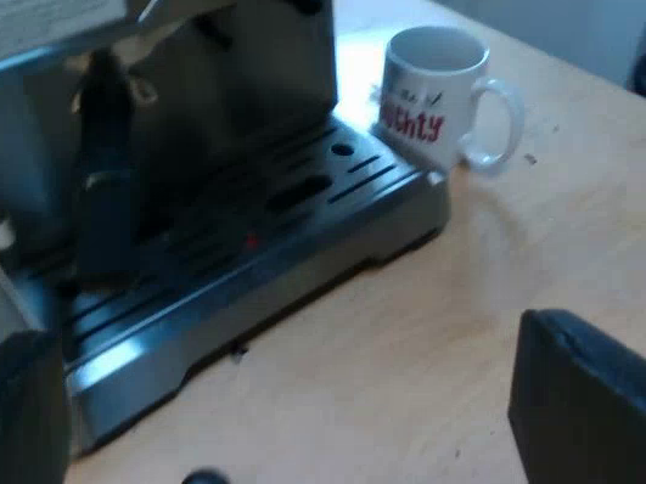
The distance between the lens and the espresso machine at pixel (130, 173) is 11.8 inches.
Side to side, the width of the white mug at pixel (436, 82) is about 4.2 inches.
In the real scene, the espresso machine at pixel (130, 173) and the white mug at pixel (436, 82) are separated by 12.9 inches, point to point.
The distance from the camera to the white mug at pixel (436, 82) is 22.0 inches.
